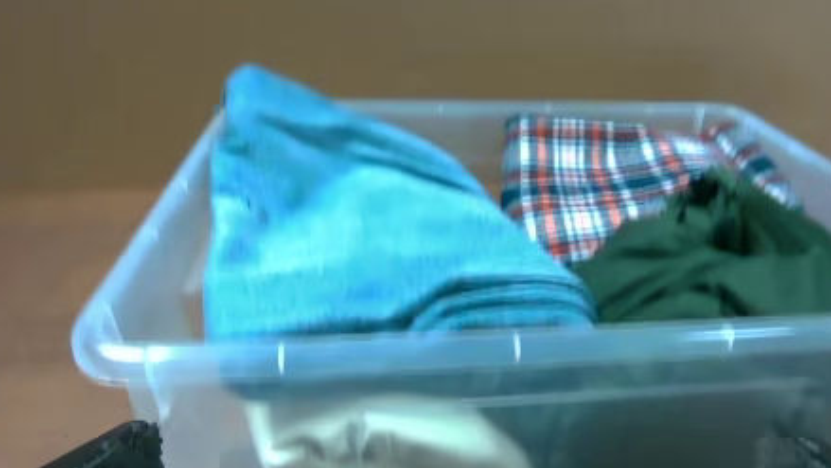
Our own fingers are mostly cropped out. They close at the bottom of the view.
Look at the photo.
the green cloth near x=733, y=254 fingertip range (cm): 24.4
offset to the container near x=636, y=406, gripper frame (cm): right 6.9, down 9.6, forward 11.8
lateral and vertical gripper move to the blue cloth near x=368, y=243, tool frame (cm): left 4.7, down 6.4
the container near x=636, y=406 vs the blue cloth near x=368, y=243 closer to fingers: container
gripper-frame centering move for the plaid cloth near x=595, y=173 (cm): right 8.7, down 7.3
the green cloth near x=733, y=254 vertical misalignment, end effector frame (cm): down 6.8
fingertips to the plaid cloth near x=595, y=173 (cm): 33.9
